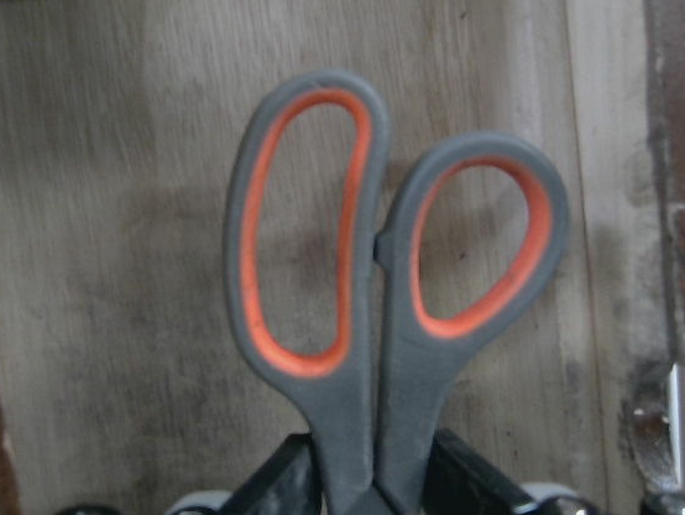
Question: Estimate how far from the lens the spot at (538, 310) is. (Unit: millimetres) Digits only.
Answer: 171

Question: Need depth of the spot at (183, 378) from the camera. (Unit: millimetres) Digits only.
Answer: 175

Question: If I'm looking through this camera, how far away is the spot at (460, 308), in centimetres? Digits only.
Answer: 18.2

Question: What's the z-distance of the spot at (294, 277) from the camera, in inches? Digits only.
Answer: 6.9

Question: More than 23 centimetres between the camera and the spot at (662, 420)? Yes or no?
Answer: No

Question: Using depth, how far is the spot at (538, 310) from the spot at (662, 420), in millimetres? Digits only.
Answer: 43

